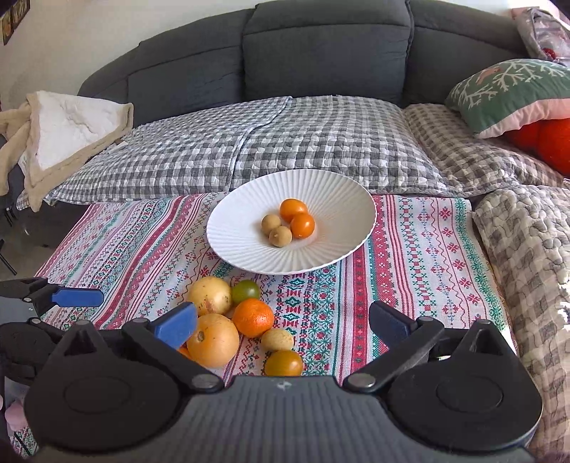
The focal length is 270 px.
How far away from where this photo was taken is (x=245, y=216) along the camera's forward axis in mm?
364

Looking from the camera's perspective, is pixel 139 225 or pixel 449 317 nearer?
pixel 449 317

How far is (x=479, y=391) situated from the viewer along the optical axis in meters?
0.041

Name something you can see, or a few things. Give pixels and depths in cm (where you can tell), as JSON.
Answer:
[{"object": "green cushion", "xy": [516, 96]}, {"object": "checked quilt", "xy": [285, 142], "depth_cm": 45.4}]

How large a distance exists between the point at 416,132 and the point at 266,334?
600 mm

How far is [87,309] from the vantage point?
294mm

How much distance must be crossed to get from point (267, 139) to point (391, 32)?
1.919ft

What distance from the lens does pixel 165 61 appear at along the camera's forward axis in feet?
2.777

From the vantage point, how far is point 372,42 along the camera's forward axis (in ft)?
1.995

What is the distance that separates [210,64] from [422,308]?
1.027 metres

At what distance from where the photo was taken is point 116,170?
1.769 ft

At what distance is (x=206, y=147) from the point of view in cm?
48.3

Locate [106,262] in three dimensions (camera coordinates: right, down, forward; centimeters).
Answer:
(-29.1, 3.5, 36.6)

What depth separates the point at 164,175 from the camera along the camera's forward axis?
478 mm

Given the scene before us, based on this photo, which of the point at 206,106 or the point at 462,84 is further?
the point at 206,106

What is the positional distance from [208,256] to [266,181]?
0.479ft

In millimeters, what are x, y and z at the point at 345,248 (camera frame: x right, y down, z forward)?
(65, 7, 272)

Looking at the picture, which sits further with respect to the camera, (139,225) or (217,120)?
(217,120)
